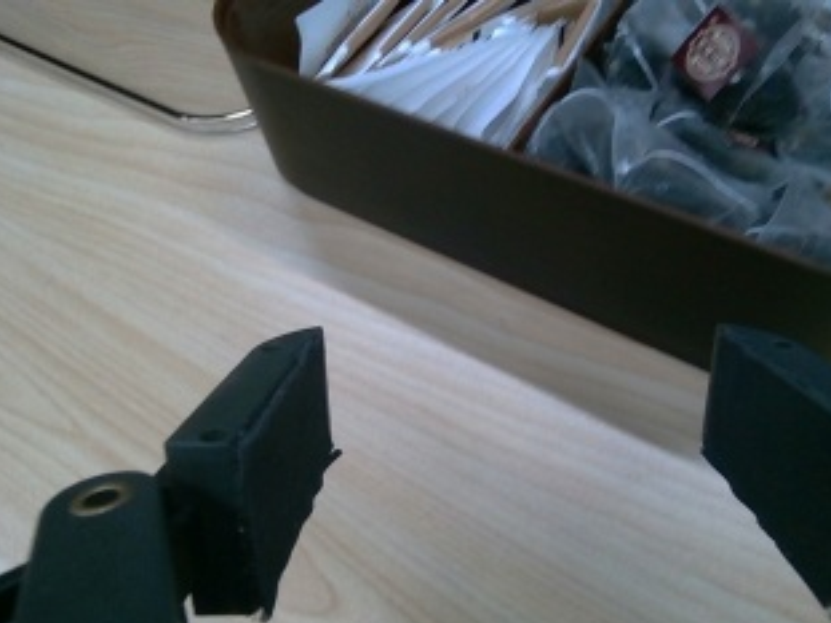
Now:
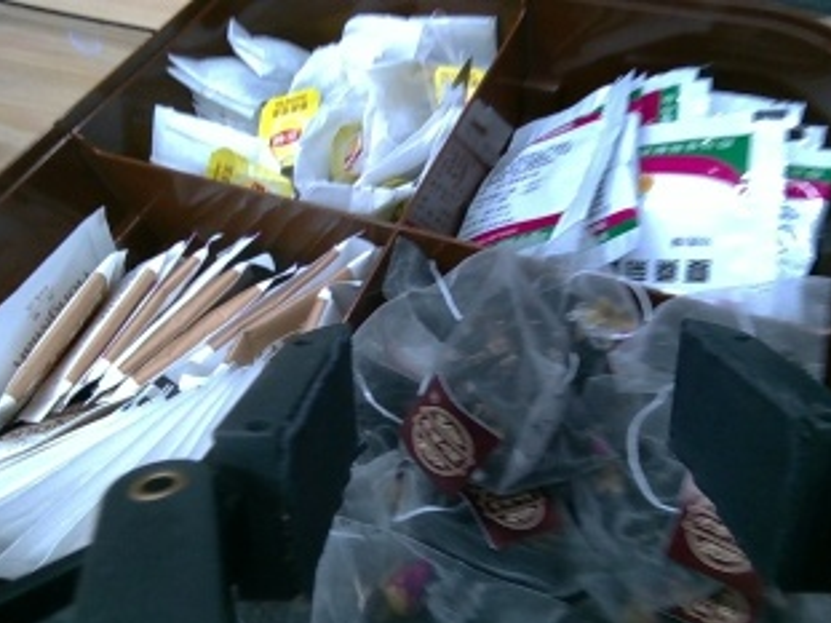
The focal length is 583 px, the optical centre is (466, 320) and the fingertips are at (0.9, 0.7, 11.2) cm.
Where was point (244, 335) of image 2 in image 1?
[538, 13]
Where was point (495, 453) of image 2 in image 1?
[756, 56]
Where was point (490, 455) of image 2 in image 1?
[752, 57]
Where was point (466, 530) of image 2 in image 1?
[708, 136]
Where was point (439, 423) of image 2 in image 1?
[714, 38]
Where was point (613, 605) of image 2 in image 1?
[813, 188]
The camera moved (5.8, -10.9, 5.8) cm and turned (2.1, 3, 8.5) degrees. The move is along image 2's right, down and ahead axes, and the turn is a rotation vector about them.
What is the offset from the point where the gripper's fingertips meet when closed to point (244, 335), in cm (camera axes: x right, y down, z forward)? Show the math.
Same point in image 1: (538, 13)
Lens distortion: small
With the camera's turn undone = (538, 13) rotated by (-2.1, -3, -8.5) degrees = (463, 36)
Disparity in y = 36 − 335 = -299 px
Pixels from centre = 36 − 320 = -284 px
Depth = (focal length × move down − pixels from centre × move ahead) ÷ disparity = (583 × (-10.9) − (-284) × 5.8) ÷ (-299) = (-6354.7 − (-1647.2)) ÷ (-299) = -4707.5 ÷ (-299) = 15.7 cm
Right of the camera = (x − centre x) × depth ÷ focal length = (244 − 466) × 15.7 ÷ 583 = -6.0 cm
Down from the camera = (y − centre y) × depth ÷ focal length = (335 − 320) × 15.7 ÷ 583 = 0.4 cm
From the fingertips = (right, down, depth) − fingertips = (-6.0, 0.4, 15.7) − (0.9, 0.7, 11.2) = (-6.9, -0.3, 4.5) cm
Between the fingers? no
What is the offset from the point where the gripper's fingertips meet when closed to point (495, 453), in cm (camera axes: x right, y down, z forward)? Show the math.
Same point in image 1: (756, 56)
Lens distortion: small
With the camera's turn undone = (756, 56) rotated by (-2.1, -3, -8.5) degrees = (676, 51)
Disparity in y = 51 − 453 = -402 px
Pixels from centre = 51 − 320 = -269 px
Depth = (focal length × move down − pixels from centre × move ahead) ÷ disparity = (583 × (-10.9) − (-269) × 5.8) ÷ (-402) = (-6354.7 − (-1560.2)) ÷ (-402) = -4794.5 ÷ (-402) = 11.9 cm
Right of the camera = (x − centre x) × depth ÷ focal length = (495 − 466) × 11.9 ÷ 583 = 0.6 cm
Down from the camera = (y − centre y) × depth ÷ focal length = (453 − 320) × 11.9 ÷ 583 = 2.7 cm
From the fingertips = (right, down, depth) − fingertips = (0.6, 2.7, 11.9) − (0.9, 0.7, 11.2) = (-0.3, 2.0, 0.7) cm
Between the fingers? no
